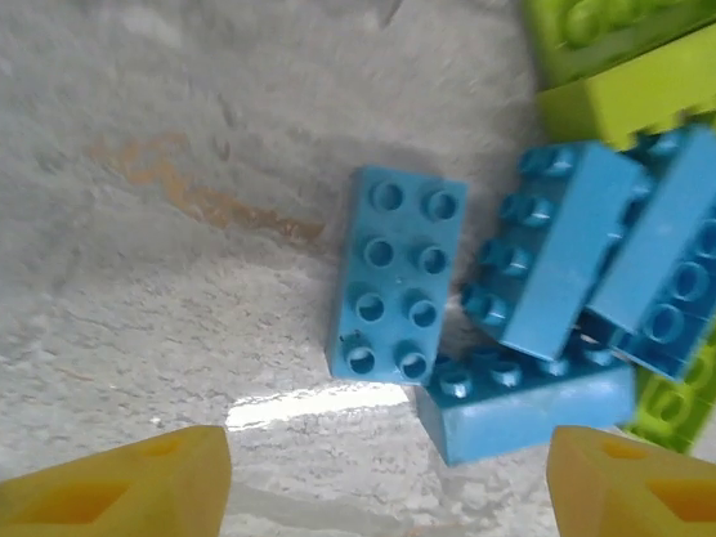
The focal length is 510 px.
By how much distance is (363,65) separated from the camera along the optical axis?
0.156 meters

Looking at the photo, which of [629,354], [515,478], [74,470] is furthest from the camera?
[515,478]

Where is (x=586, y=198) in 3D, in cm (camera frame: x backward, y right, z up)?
(-14.1, 6.5, 2.0)

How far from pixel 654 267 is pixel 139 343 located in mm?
160

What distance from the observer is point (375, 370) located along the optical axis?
0.150 m

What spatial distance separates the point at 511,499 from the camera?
19.2cm

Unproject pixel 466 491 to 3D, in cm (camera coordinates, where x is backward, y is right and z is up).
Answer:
(-18.9, 4.1, -8.4)

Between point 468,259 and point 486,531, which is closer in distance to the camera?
point 468,259

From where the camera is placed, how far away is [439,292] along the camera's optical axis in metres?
0.152

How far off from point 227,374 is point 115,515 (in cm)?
10.5

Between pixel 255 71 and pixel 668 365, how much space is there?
0.167 metres

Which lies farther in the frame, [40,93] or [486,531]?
[486,531]

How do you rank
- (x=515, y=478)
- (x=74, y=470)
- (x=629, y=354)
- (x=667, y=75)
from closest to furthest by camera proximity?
(x=74, y=470) → (x=667, y=75) → (x=629, y=354) → (x=515, y=478)

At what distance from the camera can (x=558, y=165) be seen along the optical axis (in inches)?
5.60

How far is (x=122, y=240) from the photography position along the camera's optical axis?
154 millimetres

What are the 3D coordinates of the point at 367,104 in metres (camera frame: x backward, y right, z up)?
(-0.158, 0.003, 0.051)

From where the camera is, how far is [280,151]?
0.513 ft

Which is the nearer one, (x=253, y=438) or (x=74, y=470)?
(x=74, y=470)

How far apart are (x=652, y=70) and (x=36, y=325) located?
0.195m

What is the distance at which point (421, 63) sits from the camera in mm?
158

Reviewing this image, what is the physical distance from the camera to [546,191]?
151 millimetres

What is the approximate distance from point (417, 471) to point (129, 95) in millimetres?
156

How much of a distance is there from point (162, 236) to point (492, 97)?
11.4 cm
